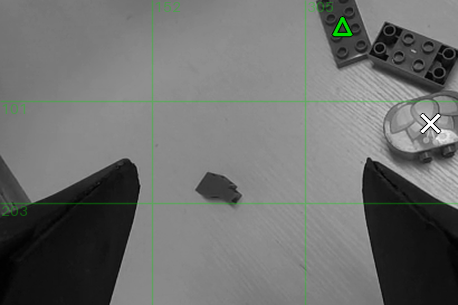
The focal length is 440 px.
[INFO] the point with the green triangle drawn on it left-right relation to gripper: right
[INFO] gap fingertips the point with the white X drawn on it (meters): 0.197
